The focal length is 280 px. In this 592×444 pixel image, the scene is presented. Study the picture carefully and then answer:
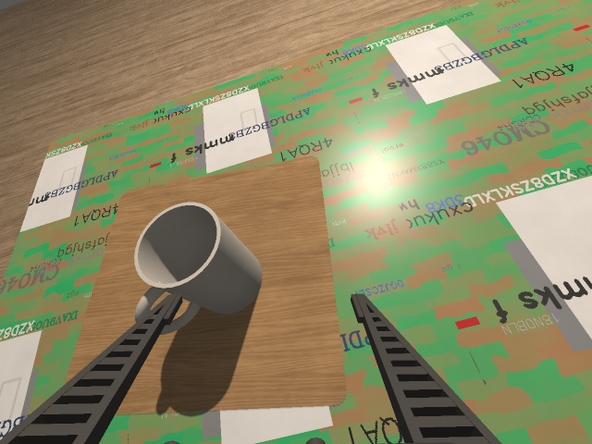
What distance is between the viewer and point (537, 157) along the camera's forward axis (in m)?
0.298

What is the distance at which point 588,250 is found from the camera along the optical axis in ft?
0.809

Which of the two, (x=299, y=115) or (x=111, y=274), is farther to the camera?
(x=299, y=115)

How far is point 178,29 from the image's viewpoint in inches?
84.91

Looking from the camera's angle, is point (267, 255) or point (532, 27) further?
point (532, 27)

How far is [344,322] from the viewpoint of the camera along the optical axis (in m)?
0.261

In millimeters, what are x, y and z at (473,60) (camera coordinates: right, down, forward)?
(244, -222, 385)

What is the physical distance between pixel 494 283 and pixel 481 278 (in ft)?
0.034

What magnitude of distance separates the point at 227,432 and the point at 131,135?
45.1cm

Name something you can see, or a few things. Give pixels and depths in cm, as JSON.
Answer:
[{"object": "mug", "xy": [184, 253], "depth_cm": 27.6}]

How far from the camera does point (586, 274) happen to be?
0.782 feet

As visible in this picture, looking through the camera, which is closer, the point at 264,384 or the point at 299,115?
the point at 264,384

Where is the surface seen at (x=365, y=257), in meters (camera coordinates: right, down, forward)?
(0.071, 0.036, 0.285)

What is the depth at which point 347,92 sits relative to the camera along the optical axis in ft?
1.334

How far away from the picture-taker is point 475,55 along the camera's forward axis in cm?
38.9

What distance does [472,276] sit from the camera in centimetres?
25.6

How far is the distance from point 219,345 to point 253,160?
23.2 centimetres

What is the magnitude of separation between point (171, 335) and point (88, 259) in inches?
6.73
